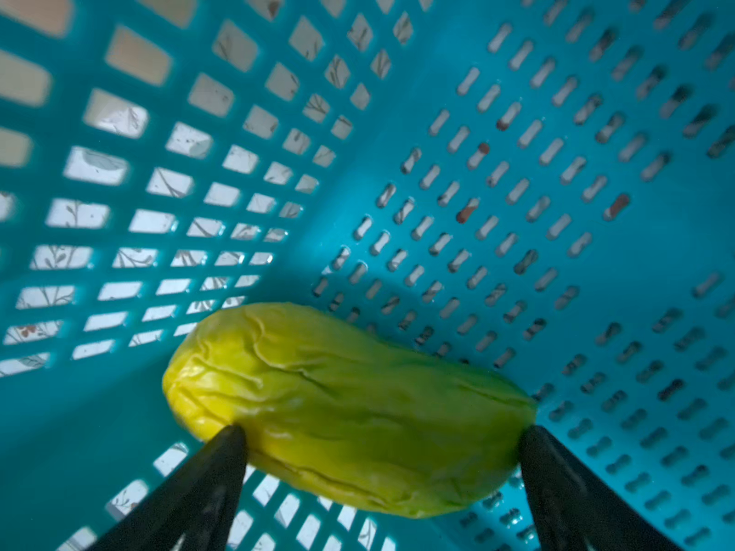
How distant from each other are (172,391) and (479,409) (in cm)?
9.7

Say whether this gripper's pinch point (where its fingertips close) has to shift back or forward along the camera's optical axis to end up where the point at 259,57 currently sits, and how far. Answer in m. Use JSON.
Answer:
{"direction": "back", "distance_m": 0.020}

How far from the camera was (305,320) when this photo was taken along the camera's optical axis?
10.7 cm

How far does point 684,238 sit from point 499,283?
0.191 ft

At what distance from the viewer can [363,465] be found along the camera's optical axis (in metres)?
0.09

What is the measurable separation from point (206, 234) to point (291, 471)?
0.08 metres

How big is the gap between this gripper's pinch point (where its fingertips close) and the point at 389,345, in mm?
28

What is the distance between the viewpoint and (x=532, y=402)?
3.92 inches

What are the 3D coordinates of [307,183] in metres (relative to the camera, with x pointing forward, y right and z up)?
(0.121, -0.023, 0.033)

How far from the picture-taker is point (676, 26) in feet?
0.28

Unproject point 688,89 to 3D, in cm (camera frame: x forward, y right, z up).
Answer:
(8.7, 9.8, 5.3)

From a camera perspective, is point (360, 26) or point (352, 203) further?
point (352, 203)

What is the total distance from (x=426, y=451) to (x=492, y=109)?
0.348 feet

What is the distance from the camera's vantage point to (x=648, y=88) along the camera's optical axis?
0.09m

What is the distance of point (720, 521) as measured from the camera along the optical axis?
0.11 metres

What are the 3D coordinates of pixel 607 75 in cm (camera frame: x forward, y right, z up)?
(9.2, 7.6, 5.9)

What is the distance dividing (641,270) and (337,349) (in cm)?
10.5

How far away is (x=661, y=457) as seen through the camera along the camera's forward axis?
0.353 feet

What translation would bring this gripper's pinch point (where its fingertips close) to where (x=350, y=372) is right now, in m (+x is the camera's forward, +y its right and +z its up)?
(0.001, -0.009, 0.020)

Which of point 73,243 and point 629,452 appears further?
point 629,452

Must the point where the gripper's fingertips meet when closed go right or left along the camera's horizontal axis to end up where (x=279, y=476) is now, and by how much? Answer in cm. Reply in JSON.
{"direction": "left", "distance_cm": 3.1}

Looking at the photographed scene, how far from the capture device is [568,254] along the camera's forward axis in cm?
10.4

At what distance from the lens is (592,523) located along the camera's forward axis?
0.206ft
